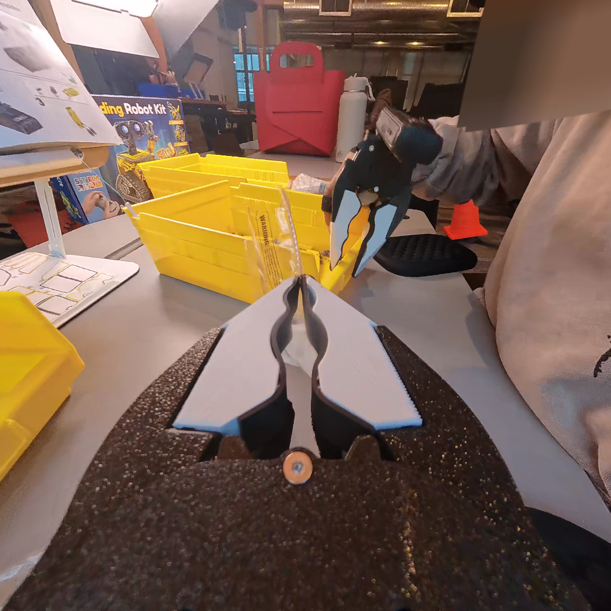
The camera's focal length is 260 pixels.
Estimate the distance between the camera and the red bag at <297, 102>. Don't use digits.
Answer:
ninety-four centimetres
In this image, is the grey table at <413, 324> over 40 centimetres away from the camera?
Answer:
no
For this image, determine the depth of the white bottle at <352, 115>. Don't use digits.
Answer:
eighty-seven centimetres
